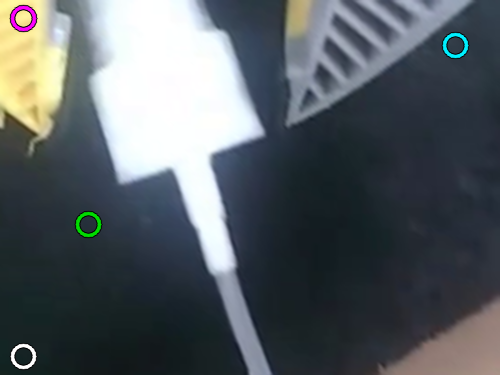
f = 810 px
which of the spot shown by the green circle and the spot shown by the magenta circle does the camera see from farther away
the spot shown by the green circle
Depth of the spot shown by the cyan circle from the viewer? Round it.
approx. 6 inches
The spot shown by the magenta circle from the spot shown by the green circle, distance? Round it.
approx. 2 inches
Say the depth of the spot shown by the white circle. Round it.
approx. 6 inches
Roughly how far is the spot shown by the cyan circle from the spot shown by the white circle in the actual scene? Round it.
approx. 4 inches
